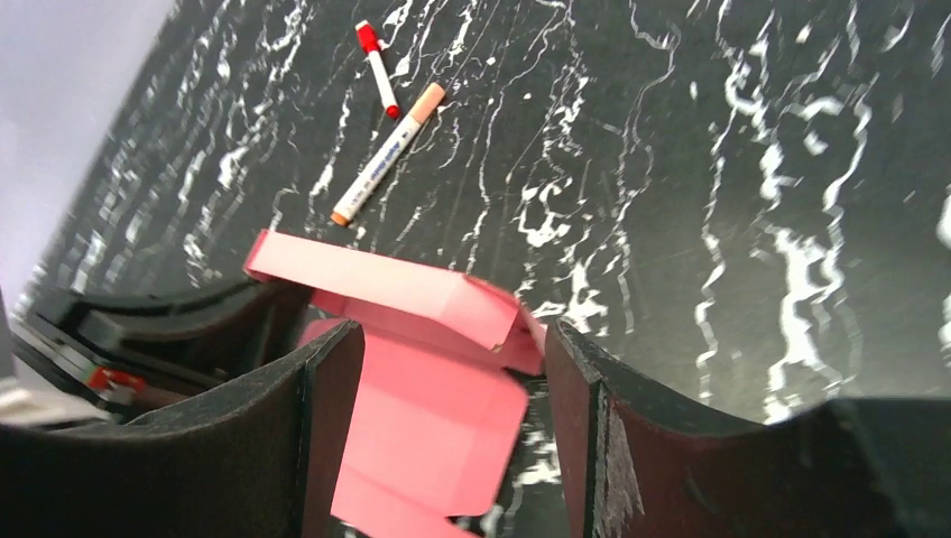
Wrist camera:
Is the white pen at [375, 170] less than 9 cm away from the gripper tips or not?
no
